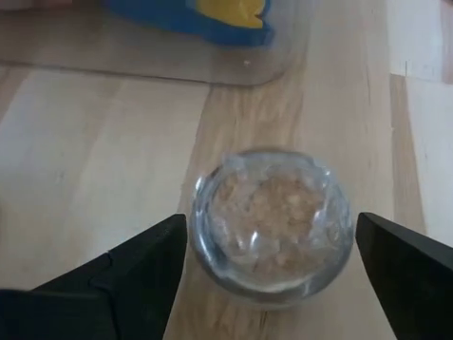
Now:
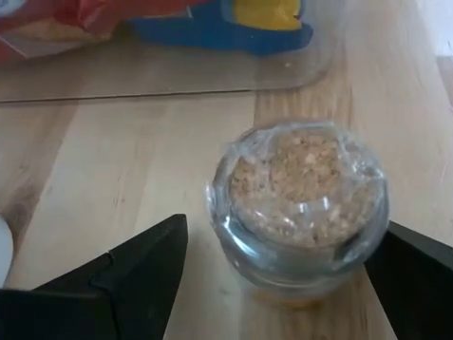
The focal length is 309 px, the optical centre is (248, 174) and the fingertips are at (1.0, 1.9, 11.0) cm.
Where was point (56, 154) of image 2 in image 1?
[1, 118]
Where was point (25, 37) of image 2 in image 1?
out of view
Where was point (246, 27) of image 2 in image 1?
[208, 17]
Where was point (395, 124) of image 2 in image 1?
[335, 136]
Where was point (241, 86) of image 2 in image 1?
[197, 77]
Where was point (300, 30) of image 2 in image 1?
[261, 30]
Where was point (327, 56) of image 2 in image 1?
[285, 58]
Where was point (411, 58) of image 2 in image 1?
[367, 72]
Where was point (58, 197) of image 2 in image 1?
out of view
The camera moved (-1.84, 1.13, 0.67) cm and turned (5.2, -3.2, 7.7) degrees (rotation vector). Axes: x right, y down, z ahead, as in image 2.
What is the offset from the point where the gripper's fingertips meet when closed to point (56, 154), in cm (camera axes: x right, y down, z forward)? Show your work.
In image 1: (1, 118)
Lens distortion: small
With the camera's turn undone = (1, 118) rotated by (-5.2, 3.2, -7.7) degrees = (27, 179)
Parallax in x = 27 − 56 = -29 px
Pixels from centre = 27 − 248 = -221 px
Depth = (focal length × move right − pixels from centre × move ahead) ÷ parallax = (309 × (-1.84) − (-221) × 0.67) ÷ (-29) = (-568.56 − (-148.07)) ÷ (-29) = -420.49 ÷ (-29) = 14.5 cm
Right of the camera = (x − centre x) × depth ÷ focal length = (56 − 248) × 14.5 ÷ 309 = -9.0 cm
Down from the camera = (y − centre y) × depth ÷ focal length = (154 − 174) × 14.5 ÷ 309 = -0.9 cm
Offset = (right, down, depth) − fingertips = (-9.0, -0.9, 14.5) − (1.0, 1.9, 11.0) = (-10.0, -2.8, 3.5) cm
If I closed now, would that point be between the fingertips? no
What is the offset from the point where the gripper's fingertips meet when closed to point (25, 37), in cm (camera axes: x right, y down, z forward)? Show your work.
In image 1: out of view, so can't triangulate
Depth ≈ 14.2 cm
Right of the camera ≈ -10.4 cm
Down from the camera ≈ -6.4 cm
Offset = (right, down, depth) − fingertips = (-10.4, -6.4, 14.2) − (1.0, 1.9, 11.0) = (-11.4, -8.3, 3.2) cm
If I closed now, would that point be between the fingertips? no
